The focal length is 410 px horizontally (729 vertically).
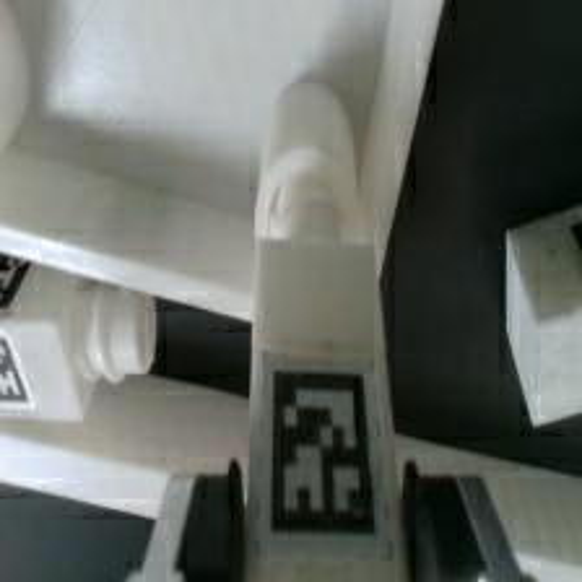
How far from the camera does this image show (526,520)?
0.194 meters

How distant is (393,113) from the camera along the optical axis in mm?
123

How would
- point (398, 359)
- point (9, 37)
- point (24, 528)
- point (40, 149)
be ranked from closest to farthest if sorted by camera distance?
point (9, 37) → point (40, 149) → point (398, 359) → point (24, 528)

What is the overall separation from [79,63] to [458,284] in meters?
0.151

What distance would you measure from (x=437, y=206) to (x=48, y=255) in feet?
0.465

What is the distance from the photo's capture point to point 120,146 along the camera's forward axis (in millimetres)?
152

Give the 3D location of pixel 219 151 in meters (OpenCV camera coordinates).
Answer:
(-0.028, -0.027, 0.149)

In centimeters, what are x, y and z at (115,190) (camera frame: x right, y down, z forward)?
(-6.7, -2.0, 15.5)

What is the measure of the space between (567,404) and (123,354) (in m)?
0.167

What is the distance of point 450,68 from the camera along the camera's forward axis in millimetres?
139

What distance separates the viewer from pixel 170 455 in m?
0.182

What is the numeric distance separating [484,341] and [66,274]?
175mm

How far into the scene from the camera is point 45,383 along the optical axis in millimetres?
162

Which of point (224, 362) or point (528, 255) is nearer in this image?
point (528, 255)

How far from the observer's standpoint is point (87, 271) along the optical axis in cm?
14.4

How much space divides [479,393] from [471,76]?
9.1 cm

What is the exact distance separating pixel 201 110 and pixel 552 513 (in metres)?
0.191

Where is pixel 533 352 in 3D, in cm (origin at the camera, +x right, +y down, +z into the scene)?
(8.3, 1.3, 14.4)

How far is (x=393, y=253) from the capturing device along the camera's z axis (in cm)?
16.7

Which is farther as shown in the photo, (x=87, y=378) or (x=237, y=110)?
(x=87, y=378)

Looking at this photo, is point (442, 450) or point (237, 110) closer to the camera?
point (237, 110)

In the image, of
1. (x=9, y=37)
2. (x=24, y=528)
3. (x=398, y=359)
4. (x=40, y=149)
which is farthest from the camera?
(x=24, y=528)

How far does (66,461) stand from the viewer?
0.177 metres
